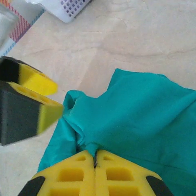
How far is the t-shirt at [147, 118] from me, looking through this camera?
20.6 cm.
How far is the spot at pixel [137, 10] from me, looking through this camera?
34.2 cm.
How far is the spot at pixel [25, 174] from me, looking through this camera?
29.3 cm.
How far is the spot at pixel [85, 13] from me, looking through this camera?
42.5 cm.
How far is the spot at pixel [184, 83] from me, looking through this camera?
23.6 cm.
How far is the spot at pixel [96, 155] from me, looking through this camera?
8.1 cm.
